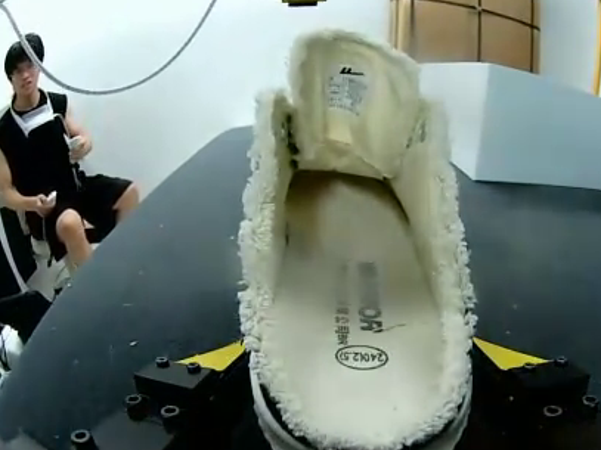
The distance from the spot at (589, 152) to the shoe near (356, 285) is forty-one centimetres.
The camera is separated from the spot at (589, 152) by twenty-eight centimetres.
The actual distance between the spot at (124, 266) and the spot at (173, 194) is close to fourteen centimetres.
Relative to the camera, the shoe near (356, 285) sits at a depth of thirteen centimetres.
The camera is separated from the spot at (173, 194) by thirty-three centimetres.
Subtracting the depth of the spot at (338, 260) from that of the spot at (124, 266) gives six centimetres.
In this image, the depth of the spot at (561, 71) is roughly ninety-eight centimetres.
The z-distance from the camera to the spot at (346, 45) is fifteen centimetres.
